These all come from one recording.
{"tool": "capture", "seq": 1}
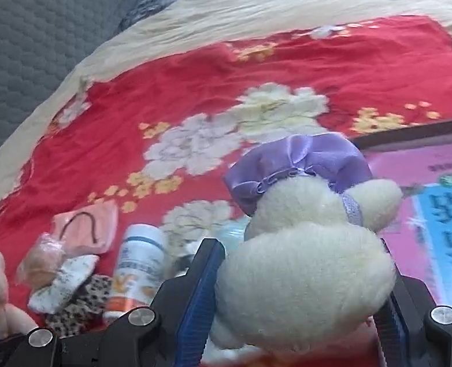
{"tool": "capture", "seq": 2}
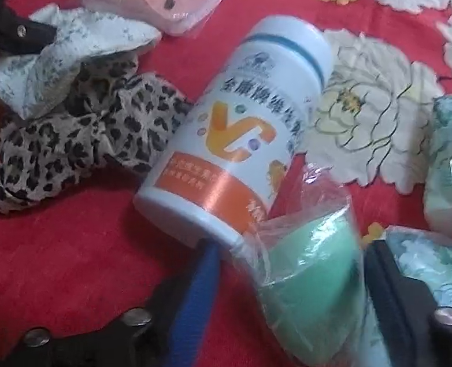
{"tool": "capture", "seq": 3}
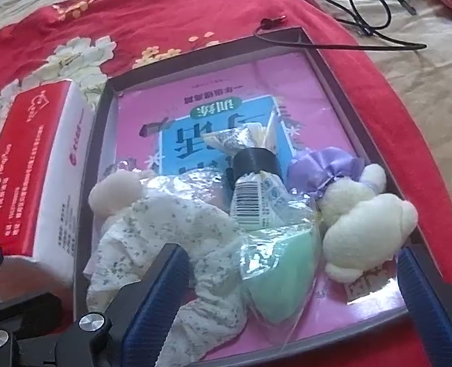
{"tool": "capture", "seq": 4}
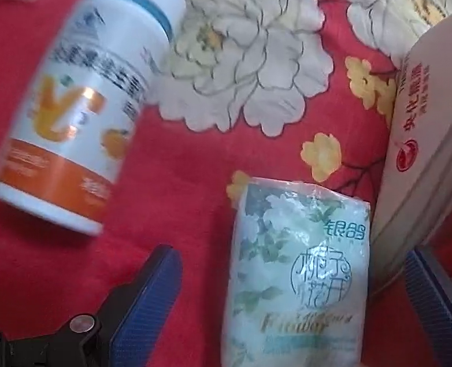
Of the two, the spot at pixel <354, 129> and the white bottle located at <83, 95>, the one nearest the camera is the white bottle located at <83, 95>.
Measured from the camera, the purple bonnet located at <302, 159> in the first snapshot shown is 0.129 m away.
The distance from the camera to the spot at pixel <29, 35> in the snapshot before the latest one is 0.613 m.
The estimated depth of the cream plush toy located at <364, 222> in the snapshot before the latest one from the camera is 0.192 m.
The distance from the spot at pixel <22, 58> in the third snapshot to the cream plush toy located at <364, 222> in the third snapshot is 0.650 m.
